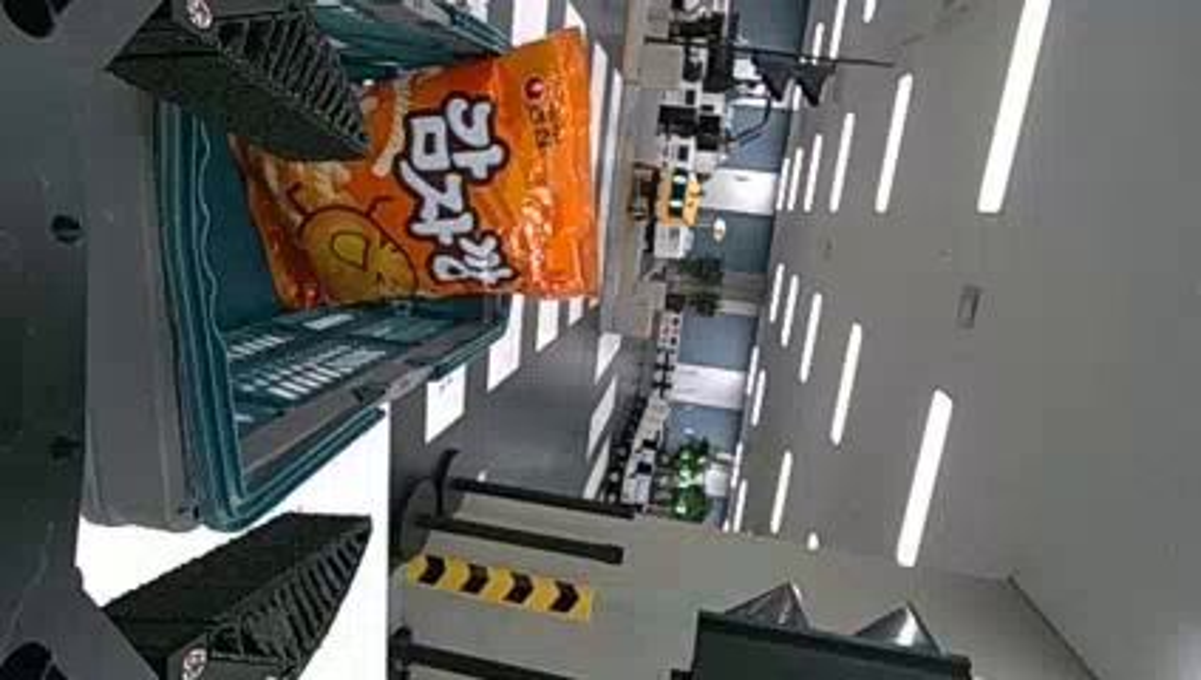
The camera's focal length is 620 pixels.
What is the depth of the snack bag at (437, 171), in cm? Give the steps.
True span ≈ 21.2 cm
Endpoints: (247, 182), (586, 163)
Apparent span = sqrt((586 - 247)^2 + (182 - 163)^2) = 340 px
Depth = focal length * true span / apparent span = 620 * 21.2 / 340 = 38.7 cm
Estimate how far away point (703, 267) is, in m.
12.39
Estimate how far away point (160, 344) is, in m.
0.18
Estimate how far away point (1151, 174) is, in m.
2.36
